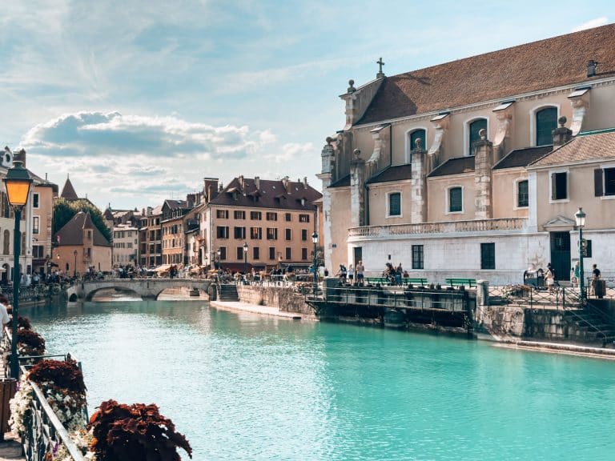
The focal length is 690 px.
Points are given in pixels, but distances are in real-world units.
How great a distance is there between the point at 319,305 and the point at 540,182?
51.1 feet

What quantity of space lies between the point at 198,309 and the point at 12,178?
49.2 m

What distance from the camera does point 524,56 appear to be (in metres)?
49.9

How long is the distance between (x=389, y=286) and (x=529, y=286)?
8.94 meters

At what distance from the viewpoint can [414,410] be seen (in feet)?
66.2

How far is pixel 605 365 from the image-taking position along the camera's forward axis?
25547 mm

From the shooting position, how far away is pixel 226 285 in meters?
65.4

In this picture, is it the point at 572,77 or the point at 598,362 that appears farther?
the point at 572,77

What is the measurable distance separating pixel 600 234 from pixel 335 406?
62.7 ft

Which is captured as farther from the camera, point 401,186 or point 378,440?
point 401,186

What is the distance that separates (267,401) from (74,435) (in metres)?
14.1

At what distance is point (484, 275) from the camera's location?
1564 inches

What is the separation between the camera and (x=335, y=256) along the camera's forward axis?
181 feet

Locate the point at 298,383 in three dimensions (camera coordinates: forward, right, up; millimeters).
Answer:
(24297, -322, -5365)

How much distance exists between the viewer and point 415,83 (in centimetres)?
5688

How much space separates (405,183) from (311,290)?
10513mm

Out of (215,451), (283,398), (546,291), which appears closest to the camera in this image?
(215,451)

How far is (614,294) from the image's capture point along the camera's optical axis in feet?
97.8

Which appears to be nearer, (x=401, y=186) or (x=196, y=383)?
(x=196, y=383)

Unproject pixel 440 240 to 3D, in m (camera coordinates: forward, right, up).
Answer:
(42.03, 8.02, -0.61)

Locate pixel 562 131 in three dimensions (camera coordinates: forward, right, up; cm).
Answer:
(4019, 1476, 572)

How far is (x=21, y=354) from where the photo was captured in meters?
13.3

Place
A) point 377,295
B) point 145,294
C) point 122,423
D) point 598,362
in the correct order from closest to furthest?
1. point 122,423
2. point 598,362
3. point 377,295
4. point 145,294
